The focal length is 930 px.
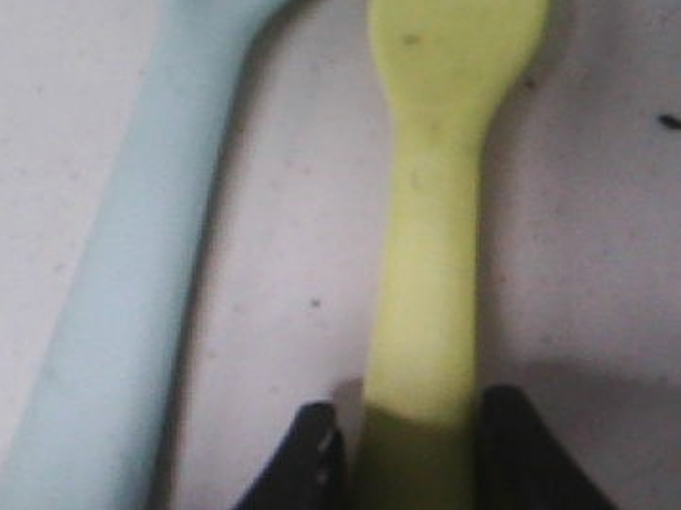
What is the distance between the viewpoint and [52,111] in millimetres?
136

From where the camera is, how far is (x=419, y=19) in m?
0.125

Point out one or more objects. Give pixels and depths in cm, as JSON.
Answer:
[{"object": "pale-yellow fork", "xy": [457, 27], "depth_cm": 12.4}, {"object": "light-blue spoon", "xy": [210, 8], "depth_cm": 13.0}]

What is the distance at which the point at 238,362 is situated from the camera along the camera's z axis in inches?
5.25

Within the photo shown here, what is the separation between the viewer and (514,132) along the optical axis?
132 mm

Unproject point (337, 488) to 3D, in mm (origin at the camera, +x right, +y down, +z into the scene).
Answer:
(0, 23, 95)

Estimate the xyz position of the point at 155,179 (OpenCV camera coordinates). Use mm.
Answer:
(-26, -10, 131)

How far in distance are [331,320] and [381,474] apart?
1.61 inches

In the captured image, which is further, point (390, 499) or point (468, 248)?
point (468, 248)

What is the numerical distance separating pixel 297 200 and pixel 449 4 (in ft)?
0.113

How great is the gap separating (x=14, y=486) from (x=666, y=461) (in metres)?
0.088

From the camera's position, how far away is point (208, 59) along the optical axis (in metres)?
0.131

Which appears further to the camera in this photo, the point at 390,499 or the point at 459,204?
the point at 459,204

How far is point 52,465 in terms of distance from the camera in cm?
12.9

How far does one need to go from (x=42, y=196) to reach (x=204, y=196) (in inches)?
0.92

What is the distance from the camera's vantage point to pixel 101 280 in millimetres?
132

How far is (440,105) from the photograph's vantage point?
0.123 metres
